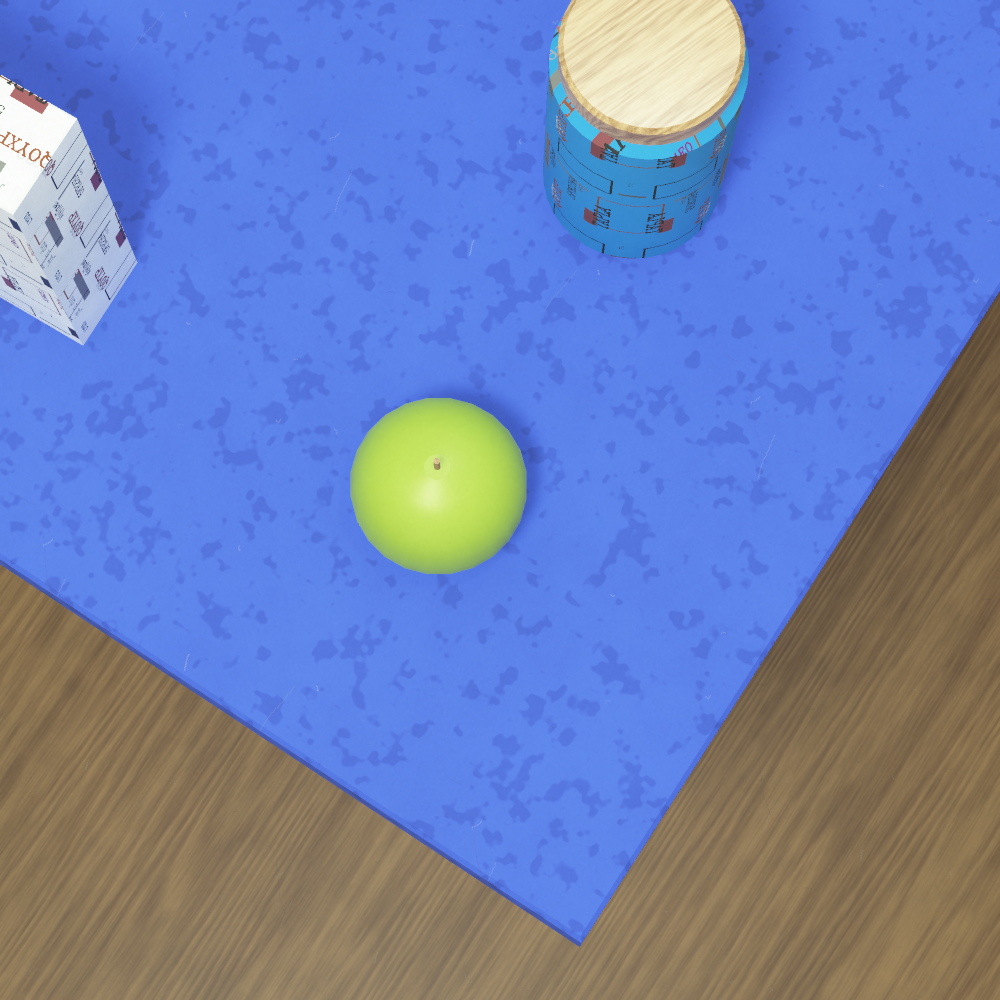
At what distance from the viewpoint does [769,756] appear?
6.540ft

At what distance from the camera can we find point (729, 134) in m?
1.040

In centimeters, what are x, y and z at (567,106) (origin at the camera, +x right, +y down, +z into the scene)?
(2.5, -14.7, 101.9)

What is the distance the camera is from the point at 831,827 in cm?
198.2

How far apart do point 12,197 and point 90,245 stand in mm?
103

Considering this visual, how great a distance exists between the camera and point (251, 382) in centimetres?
113.0

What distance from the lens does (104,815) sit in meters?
1.982

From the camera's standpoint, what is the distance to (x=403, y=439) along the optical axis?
106.1 cm

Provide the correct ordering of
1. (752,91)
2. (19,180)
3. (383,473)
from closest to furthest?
1. (19,180)
2. (383,473)
3. (752,91)

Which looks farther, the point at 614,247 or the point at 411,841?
the point at 411,841

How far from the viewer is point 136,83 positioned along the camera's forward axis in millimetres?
1158

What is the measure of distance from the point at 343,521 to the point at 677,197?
192mm

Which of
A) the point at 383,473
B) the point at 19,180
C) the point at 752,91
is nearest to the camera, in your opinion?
the point at 19,180

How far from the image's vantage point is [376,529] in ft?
3.504

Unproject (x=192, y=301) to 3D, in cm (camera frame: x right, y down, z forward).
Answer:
(-12.9, -8.3, 113.8)

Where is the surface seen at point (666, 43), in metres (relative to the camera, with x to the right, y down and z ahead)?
(0.062, -0.169, 1.006)

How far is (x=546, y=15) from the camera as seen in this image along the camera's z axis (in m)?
1.166

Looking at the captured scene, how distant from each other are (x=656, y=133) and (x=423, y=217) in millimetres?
172

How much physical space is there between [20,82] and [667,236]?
0.285m

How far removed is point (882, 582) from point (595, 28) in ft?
3.515

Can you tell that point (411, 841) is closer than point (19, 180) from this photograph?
No

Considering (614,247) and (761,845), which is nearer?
(614,247)

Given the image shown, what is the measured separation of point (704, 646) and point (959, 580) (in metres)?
0.952
